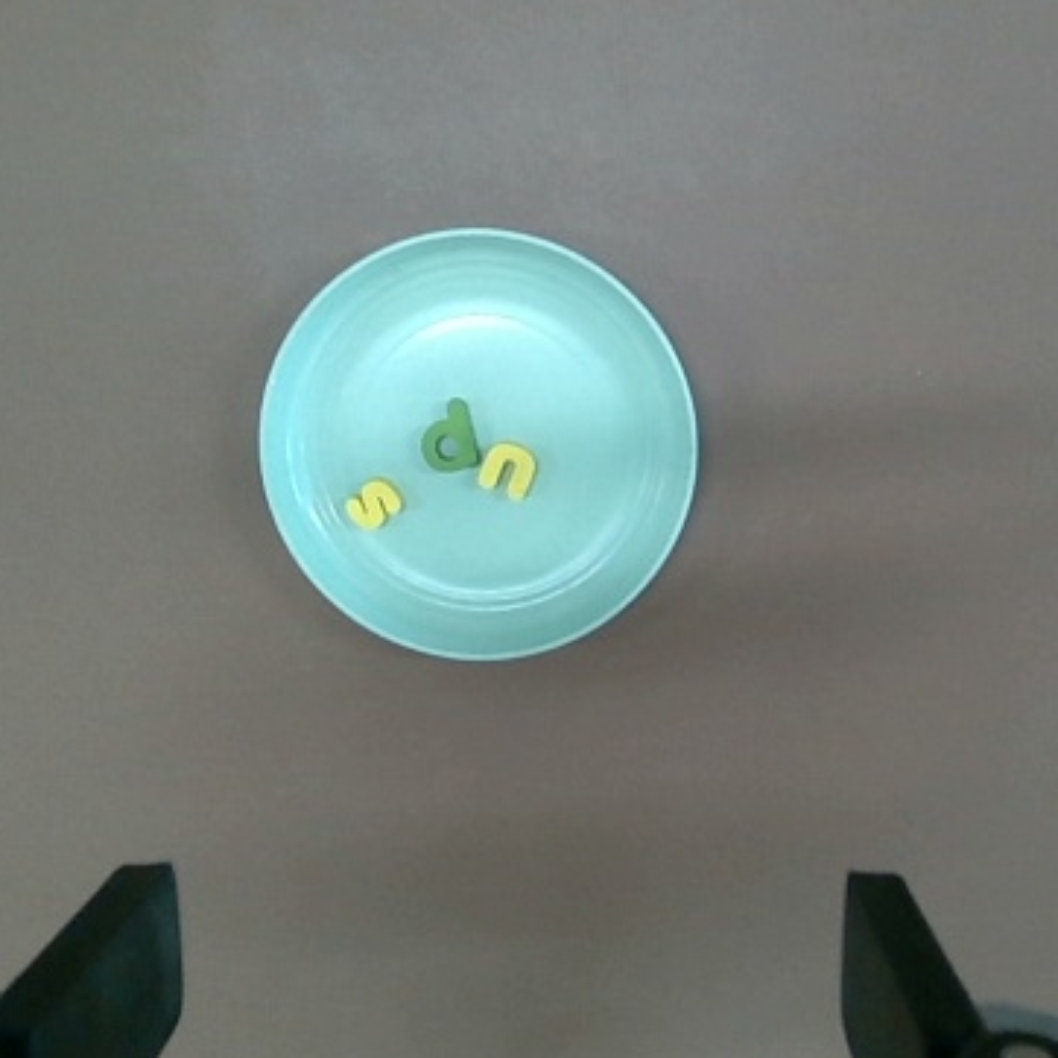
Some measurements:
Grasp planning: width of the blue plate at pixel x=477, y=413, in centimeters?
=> 20cm
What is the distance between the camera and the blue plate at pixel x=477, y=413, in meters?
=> 0.53m
